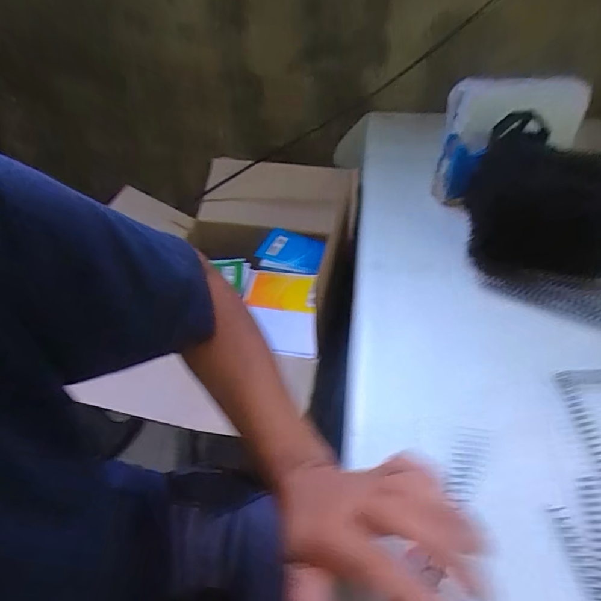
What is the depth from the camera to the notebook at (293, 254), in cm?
74.3
